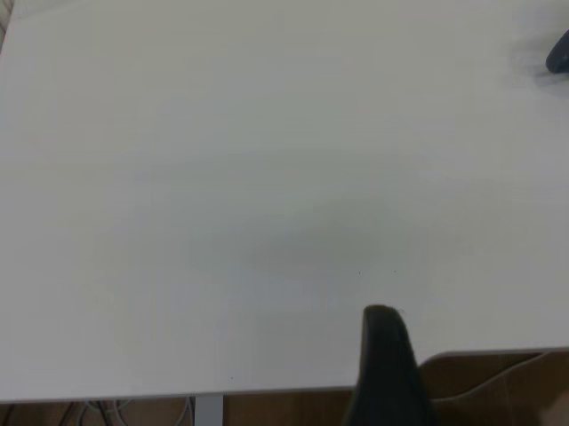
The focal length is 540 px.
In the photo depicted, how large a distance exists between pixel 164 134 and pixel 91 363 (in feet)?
0.778

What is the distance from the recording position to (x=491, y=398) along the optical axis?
1138 millimetres

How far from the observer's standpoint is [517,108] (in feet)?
1.857

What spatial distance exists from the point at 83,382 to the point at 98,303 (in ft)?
0.224

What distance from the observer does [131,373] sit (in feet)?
1.522

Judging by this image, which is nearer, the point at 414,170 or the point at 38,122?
the point at 414,170

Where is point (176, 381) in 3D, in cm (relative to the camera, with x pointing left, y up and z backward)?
(9.6, -13.6, -46.0)

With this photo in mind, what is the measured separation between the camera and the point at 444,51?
602 mm

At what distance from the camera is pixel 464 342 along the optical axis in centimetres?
46.6

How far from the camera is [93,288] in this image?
0.497 meters

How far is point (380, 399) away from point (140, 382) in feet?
1.351

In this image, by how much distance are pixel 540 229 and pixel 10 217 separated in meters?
0.502

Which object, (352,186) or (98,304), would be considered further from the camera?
(352,186)

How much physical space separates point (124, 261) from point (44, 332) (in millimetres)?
90

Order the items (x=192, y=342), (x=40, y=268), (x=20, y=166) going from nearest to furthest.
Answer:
(x=192, y=342) < (x=40, y=268) < (x=20, y=166)

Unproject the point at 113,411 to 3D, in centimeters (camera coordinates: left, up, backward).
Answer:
(39.2, -42.6, -121.5)

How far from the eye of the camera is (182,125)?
0.571 metres

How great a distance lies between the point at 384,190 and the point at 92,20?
39.4 cm

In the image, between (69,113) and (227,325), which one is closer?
(227,325)

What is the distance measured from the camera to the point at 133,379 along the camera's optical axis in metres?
0.462

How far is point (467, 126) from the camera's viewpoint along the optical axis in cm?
55.9

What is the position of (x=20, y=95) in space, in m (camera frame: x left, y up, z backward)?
(0.293, 0.135, -0.595)

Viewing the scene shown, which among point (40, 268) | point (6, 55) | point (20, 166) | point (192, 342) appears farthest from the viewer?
point (6, 55)
